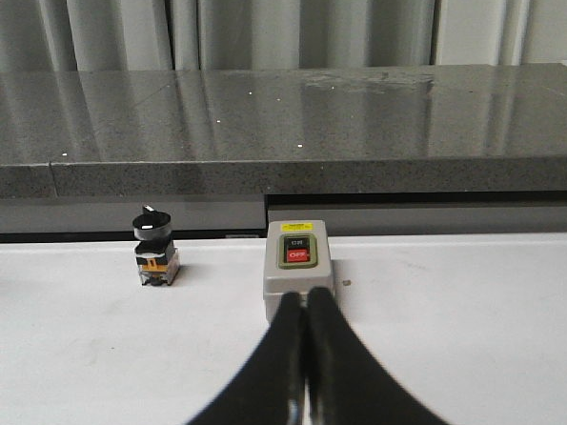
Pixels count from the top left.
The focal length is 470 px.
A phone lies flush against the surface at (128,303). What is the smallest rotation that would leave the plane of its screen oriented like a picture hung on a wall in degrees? 90
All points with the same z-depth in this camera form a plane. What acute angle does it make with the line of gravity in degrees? 26
